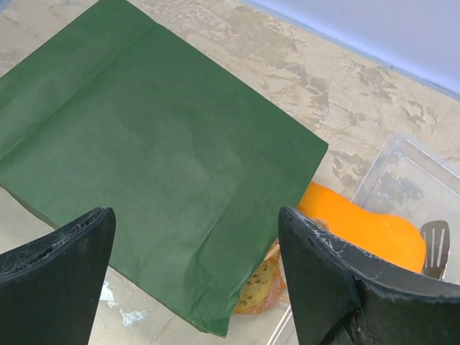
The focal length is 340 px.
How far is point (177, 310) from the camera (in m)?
0.24
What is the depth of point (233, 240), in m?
0.27
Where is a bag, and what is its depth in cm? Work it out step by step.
Position in the image: (133, 146)
Opposite edges: (18, 64), (273, 243)
Size in the image = √((273 - 18)² + (243 - 64)²) = 312 px
Real size ≈ 26.3 cm
Distance from the camera = focal length · real size / size in the image = 340 · 26.3 / 312 = 28.7 cm
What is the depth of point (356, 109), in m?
0.48
